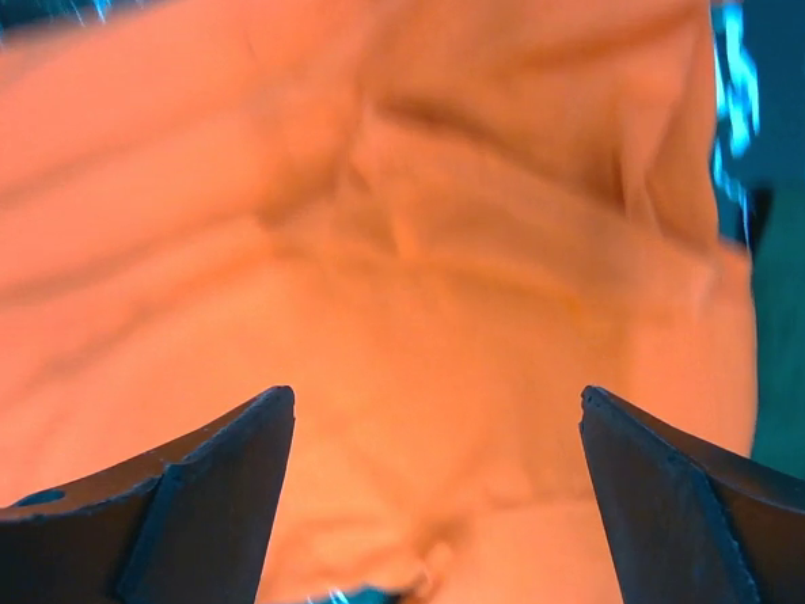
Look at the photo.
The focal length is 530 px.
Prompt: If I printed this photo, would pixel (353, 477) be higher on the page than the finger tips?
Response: No.

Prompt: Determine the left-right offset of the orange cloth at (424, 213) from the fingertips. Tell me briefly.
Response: From here, 0.4 centimeters left.

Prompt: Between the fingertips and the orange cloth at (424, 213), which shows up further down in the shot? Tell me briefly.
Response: In the shot, the fingertips appear further down.

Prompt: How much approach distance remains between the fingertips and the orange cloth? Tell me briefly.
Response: About 10.0 centimeters, forward only.

